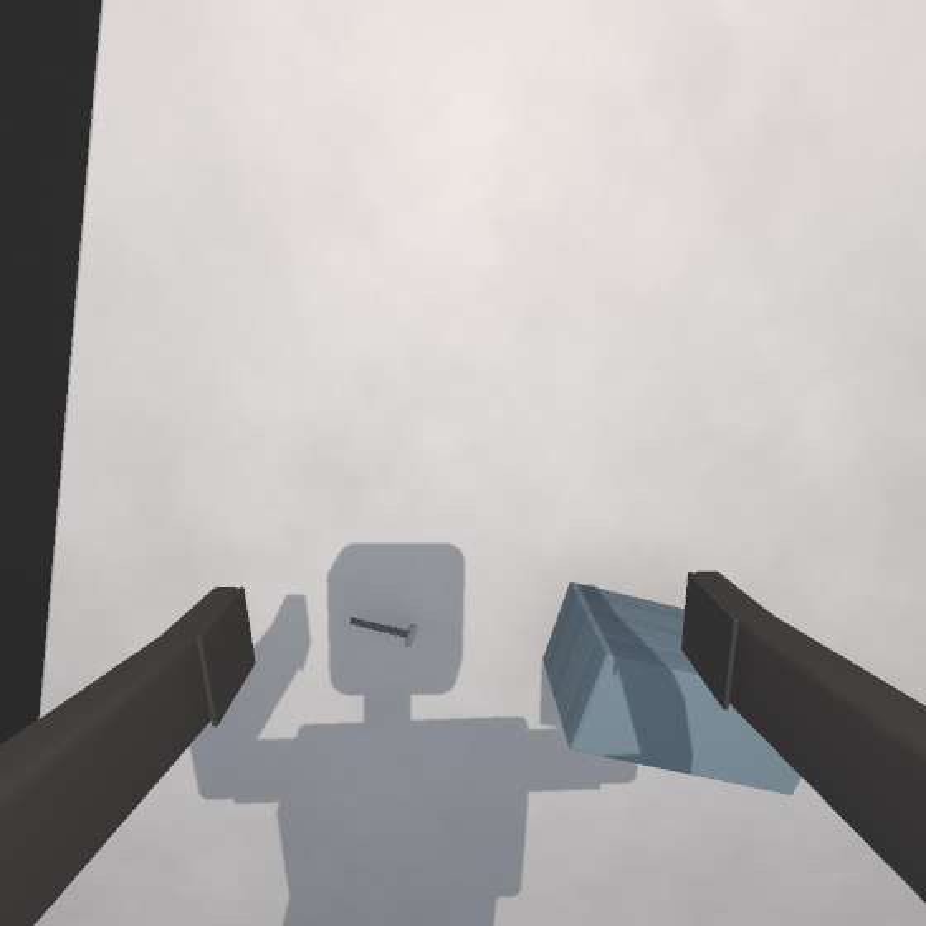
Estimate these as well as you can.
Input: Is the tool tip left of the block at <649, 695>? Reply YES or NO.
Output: YES
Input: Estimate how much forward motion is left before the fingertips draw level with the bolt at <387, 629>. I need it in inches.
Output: 3.7 inches
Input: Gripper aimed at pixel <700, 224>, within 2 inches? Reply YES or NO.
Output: NO
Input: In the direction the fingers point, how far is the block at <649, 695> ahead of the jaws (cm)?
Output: 4.6 centimeters
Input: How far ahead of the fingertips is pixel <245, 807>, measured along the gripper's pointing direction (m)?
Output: 0.098 meters
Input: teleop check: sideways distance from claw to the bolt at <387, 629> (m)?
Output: left 0.034 meters
